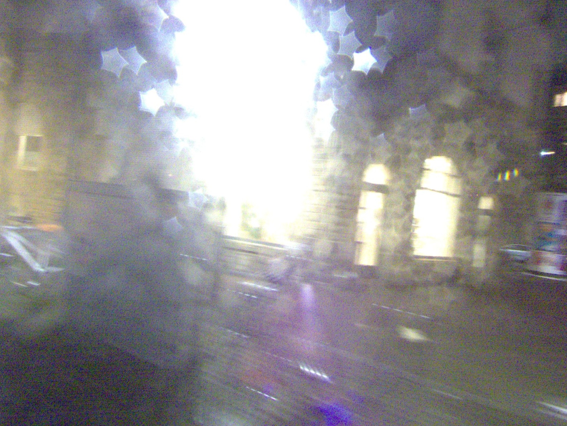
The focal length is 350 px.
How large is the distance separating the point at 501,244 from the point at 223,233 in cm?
1176

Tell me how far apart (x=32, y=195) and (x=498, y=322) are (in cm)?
1217

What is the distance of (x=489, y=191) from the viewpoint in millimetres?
11124

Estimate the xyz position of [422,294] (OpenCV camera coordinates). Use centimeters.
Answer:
(309, 174, 778)

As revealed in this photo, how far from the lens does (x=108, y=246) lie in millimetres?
3383

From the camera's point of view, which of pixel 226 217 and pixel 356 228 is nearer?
pixel 226 217

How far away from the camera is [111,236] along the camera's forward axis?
3.38m

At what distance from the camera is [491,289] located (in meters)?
9.61

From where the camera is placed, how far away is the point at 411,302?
22.1 ft

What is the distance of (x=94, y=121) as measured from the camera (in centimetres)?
991

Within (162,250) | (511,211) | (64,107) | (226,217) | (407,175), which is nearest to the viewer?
(162,250)

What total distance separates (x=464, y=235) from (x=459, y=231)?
19 centimetres

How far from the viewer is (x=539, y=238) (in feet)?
53.3

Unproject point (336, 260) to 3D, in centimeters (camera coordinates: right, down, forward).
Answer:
(108, 92, 705)

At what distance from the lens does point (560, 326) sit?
21.0ft

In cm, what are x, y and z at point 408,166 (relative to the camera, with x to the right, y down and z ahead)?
(302, -107, 848)

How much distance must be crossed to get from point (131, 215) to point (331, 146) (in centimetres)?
472

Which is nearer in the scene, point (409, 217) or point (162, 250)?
point (162, 250)

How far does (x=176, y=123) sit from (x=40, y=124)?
192 inches

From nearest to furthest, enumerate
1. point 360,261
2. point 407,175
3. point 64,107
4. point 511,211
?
point 360,261 → point 407,175 → point 64,107 → point 511,211

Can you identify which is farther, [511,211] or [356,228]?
[511,211]

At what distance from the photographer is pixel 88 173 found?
391 inches

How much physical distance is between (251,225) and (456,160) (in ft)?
19.8
